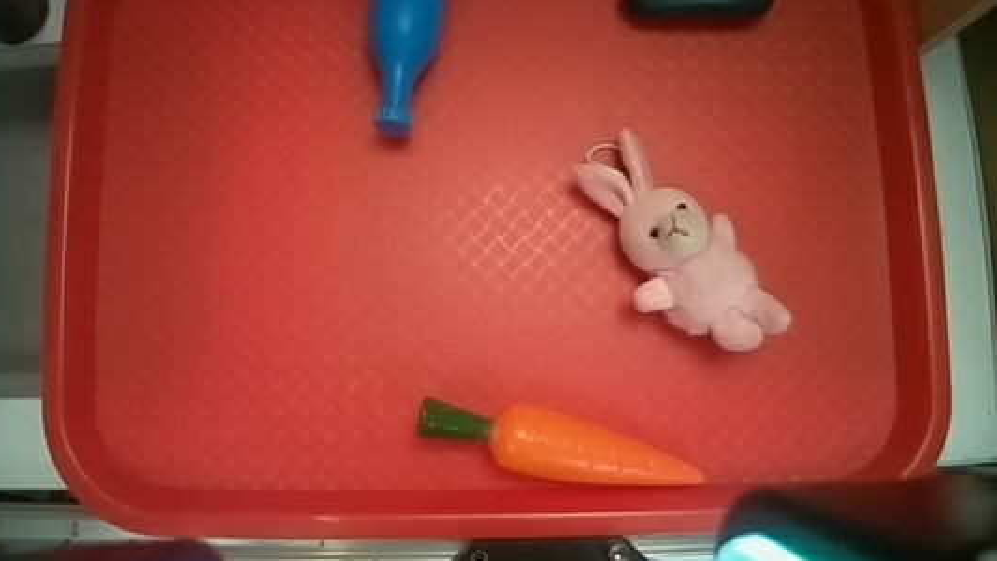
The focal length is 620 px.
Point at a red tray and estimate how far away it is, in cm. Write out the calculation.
Location: (479, 253)
Opposite edges: (51, 214), (934, 214)
Apparent size = 934 - 51 = 883 px
Actual size ≈ 42.2 cm
Distance from the camera = focal length · actual size / apparent size = 620 · 42.2 / 883 = 29.6 cm
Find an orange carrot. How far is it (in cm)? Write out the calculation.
Location: (565, 442)
Opposite edges: (419, 416), (704, 480)
Apparent size = √((704 - 419)² + (480 - 416)²) = 292 px
Actual size ≈ 13.1 cm
Distance from the camera = focal length · actual size / apparent size = 620 · 13.1 / 292 = 27.8 cm
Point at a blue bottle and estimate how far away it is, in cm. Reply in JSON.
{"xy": [408, 0], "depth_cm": 27.8}
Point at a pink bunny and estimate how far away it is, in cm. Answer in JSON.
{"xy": [683, 244], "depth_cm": 27.2}
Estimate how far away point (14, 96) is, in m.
0.31
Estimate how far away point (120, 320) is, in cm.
29.2
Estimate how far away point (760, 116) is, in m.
0.30
